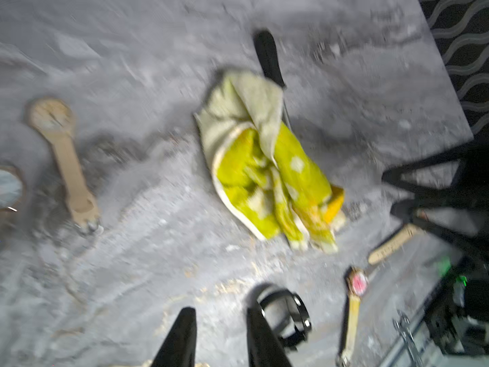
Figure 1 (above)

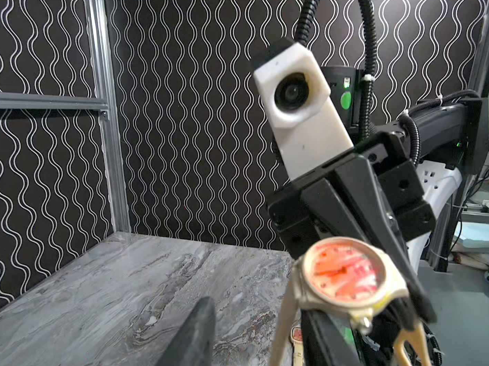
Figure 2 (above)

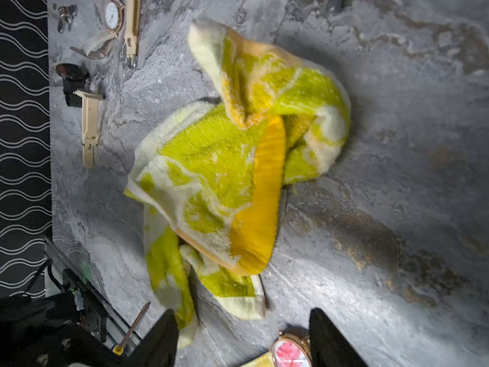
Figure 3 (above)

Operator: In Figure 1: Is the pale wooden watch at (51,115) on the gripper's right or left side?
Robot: left
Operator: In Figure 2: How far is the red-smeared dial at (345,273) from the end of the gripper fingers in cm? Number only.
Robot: 3.8
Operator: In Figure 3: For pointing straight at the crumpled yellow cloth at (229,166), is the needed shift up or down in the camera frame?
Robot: up
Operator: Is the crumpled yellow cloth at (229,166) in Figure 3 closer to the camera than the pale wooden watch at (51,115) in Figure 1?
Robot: yes
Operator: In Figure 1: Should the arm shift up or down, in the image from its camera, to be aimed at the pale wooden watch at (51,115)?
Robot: up
